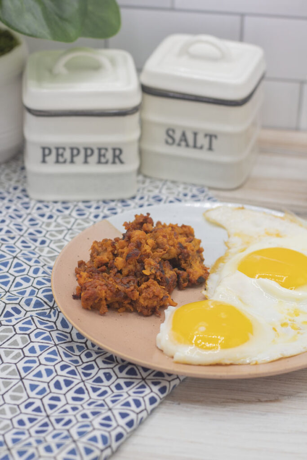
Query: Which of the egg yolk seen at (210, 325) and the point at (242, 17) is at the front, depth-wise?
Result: The egg yolk seen at (210, 325), I think.
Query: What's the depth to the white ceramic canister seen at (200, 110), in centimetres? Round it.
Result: It's about 59 cm away.
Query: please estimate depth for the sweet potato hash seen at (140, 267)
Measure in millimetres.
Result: 470 mm, roughly.
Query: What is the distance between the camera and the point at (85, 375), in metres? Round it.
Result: Its depth is about 0.45 m.
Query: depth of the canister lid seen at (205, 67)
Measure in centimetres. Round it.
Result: 60 cm or so.
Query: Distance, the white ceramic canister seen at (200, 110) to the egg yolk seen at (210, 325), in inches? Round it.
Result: Approximately 8 in.
